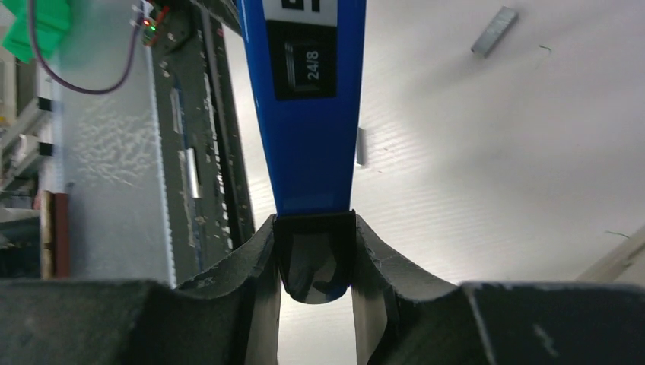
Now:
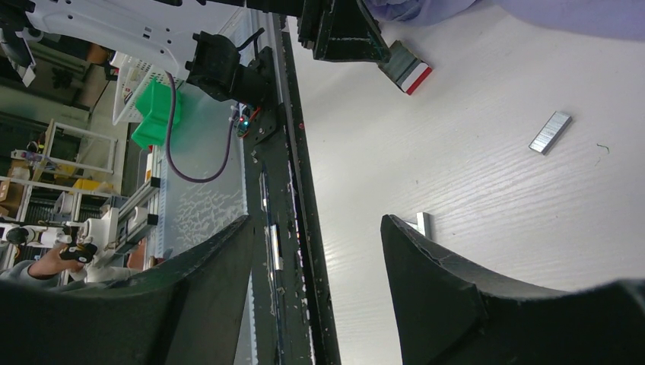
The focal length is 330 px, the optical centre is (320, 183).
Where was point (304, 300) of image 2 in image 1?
[226, 229]
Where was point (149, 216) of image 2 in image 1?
[41, 145]
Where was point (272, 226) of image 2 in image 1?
[188, 150]
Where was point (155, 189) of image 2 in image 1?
[46, 113]
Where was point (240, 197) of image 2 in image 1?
[151, 118]
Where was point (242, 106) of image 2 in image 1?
[147, 6]
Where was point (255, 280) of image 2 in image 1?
[171, 211]
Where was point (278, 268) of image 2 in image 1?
[196, 197]
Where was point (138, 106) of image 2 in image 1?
[6, 3]
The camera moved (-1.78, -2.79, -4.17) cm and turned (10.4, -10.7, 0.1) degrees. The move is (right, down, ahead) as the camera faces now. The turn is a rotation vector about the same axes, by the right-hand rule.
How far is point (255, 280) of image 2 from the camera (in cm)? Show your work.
Match in image 1: (171, 211)
Lens distortion: small
Without the rotation = (171, 211) rotated by (-10.4, 10.7, -0.1) degrees = (237, 270)
Parallax in x = 237 - 255 = -18 px
Pixels from centre = 237 - 320 = -83 px
Depth = (focal length * move right - pixels from centre * move ahead) / parallax = (330 * (-1.78) - (-83) * (-4.17)) / (-18) = (-587.4 - 346.11) / (-18) = -933.51 / (-18) = 51.9 cm
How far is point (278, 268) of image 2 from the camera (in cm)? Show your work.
Match in image 1: (196, 197)
Lens distortion: small
Without the rotation = (196, 197) rotated by (-10.4, 10.7, -0.1) degrees = (261, 256)
Parallax in x = 261 - 278 = -17 px
Pixels from centre = 261 - 320 = -59 px
Depth = (focal length * move right - pixels from centre * move ahead) / parallax = (330 * (-1.78) - (-59) * (-4.17)) / (-17) = (-587.4 - 246.03) / (-17) = -833.43 / (-17) = 49.0 cm
